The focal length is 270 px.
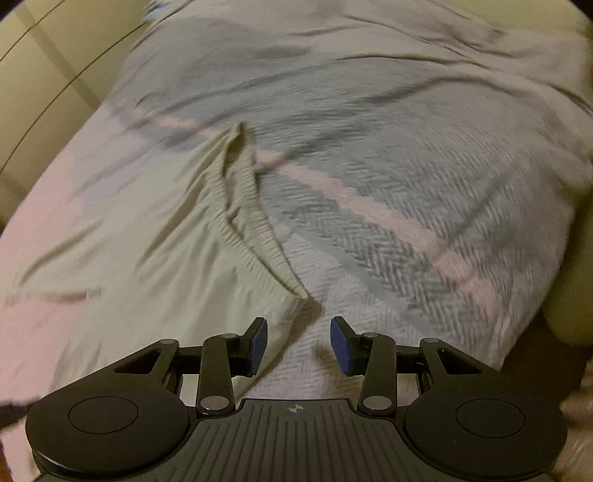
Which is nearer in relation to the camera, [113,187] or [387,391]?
[387,391]

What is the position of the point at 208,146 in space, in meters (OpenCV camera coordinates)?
(-0.133, -0.180, 0.395)

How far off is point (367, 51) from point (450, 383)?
1.736 ft

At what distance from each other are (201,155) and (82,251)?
0.289 m

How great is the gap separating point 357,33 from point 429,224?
1.532 ft

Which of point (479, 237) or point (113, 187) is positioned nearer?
point (479, 237)

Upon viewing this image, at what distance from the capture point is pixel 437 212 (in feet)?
0.741

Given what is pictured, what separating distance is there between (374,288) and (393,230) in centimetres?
5.7

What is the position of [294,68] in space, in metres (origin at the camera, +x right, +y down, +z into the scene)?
(0.000, -0.362, 0.431)

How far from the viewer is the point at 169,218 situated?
34.1cm

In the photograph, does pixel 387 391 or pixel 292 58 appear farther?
pixel 292 58

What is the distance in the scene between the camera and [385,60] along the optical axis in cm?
36.4

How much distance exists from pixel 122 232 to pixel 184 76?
0.403 metres

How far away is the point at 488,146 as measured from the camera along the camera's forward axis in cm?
22.5

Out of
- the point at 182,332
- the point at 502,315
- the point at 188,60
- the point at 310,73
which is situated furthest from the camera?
the point at 188,60

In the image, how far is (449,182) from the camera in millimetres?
229

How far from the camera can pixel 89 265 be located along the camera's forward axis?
1.246ft

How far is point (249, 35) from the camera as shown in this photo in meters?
0.460

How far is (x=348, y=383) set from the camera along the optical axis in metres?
0.197

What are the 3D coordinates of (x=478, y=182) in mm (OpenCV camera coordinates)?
(175, -75, 216)

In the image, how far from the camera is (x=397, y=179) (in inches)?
10.10

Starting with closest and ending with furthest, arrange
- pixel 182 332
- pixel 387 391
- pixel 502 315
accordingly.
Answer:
pixel 387 391 < pixel 502 315 < pixel 182 332

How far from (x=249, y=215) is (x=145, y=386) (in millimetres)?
262
